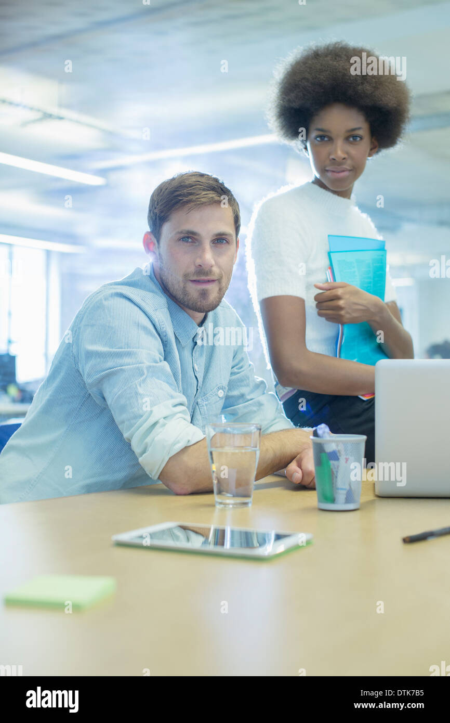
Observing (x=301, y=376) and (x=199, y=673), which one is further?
(x=301, y=376)

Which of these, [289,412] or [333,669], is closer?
[333,669]

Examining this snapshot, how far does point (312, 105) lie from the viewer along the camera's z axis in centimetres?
194

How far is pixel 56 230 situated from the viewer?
8461mm

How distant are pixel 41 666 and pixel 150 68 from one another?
192 inches

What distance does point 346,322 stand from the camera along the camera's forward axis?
66.0 inches

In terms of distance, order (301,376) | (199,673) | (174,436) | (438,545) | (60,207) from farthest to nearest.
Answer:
(60,207), (301,376), (174,436), (438,545), (199,673)

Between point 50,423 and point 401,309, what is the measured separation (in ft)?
29.7

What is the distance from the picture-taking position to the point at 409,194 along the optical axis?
750cm

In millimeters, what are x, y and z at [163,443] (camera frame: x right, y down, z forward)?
(-101, 135, 1177)

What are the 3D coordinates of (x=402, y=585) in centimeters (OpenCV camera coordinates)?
(16, 20, 63)

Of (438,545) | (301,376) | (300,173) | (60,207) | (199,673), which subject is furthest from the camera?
(60,207)

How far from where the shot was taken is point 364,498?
1.10 meters

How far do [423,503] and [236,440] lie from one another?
31cm

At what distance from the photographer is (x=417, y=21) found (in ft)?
13.6

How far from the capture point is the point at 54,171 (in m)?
6.77

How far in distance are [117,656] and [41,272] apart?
8847 mm

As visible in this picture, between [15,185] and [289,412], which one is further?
[15,185]

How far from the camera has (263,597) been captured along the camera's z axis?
0.60 metres

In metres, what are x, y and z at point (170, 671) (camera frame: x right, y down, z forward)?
(-0.03, 0.20, 0.46)

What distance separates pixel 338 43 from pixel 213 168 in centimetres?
435

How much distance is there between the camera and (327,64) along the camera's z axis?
1.95 metres

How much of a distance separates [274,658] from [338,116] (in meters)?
1.63
